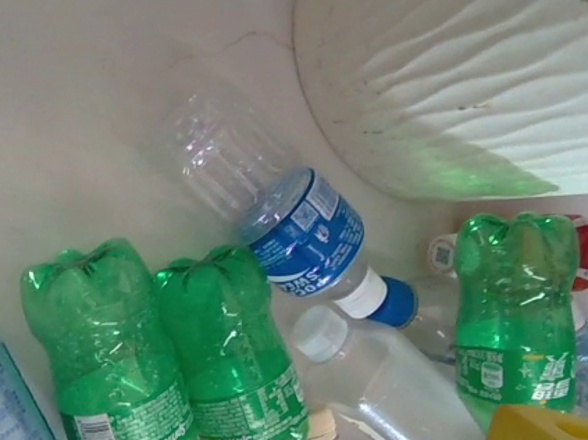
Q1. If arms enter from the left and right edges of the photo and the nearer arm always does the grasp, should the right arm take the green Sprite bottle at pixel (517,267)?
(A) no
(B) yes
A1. (B) yes

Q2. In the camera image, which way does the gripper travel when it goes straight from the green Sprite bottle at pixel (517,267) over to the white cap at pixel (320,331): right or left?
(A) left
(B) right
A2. (A) left

